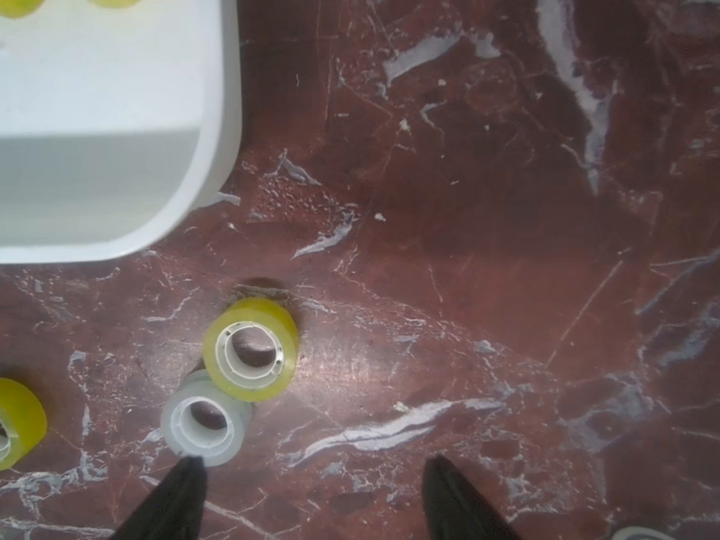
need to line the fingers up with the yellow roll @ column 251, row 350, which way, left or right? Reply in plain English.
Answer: Left, I think.
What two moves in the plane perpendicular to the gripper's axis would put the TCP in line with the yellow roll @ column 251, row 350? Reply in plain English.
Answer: Go 3.6 centimetres left and 2.5 centimetres down.
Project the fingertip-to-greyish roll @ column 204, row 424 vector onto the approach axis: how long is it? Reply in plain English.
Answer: Close to 8.0 centimetres.
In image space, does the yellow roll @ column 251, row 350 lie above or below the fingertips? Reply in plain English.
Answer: In the picture, the yellow roll @ column 251, row 350 is above the fingertips.
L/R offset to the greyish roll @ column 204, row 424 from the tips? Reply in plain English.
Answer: About 6.6 centimetres left, I think.
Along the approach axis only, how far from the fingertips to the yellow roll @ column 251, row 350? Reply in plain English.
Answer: Around 8.8 centimetres to go.
